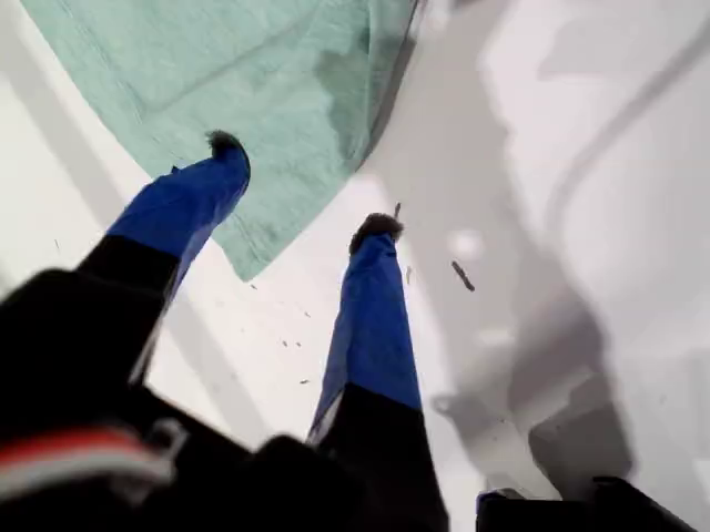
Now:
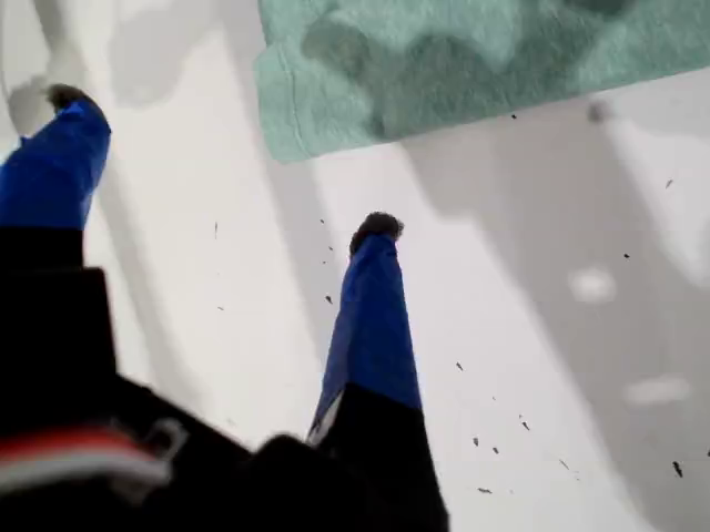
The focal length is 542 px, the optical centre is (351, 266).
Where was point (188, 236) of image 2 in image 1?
[21, 240]
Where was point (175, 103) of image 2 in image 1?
out of view
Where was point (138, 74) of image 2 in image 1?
out of view
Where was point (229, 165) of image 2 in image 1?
[26, 163]
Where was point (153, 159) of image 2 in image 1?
out of view
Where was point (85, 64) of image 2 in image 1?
out of view
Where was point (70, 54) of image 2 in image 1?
out of view
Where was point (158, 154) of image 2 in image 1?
out of view
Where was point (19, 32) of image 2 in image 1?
out of view
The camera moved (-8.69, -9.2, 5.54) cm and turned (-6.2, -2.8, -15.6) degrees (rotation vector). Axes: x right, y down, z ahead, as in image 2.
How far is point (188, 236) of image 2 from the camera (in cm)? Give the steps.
Match in image 1: (21, 240)
Lens distortion: small
Corrected for the turn = (21, 240) rotated by (6.2, 2.8, 15.6) degrees = (77, 99)
Shift in y = 99 - 236 = -137 px
Pixels from centre = 99 - 266 = -167 px
Depth = (focal length * move down - pixels from centre * move ahead) / shift = (542 * (-9.2) - (-167) * 5.54) / (-137) = (-4986.4 - (-925.18)) / (-137) = -4061.22 / (-137) = 29.6 cm
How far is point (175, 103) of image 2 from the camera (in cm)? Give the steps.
Match in image 1: out of view, so can't triangulate
Depth by eye: about 26.3 cm
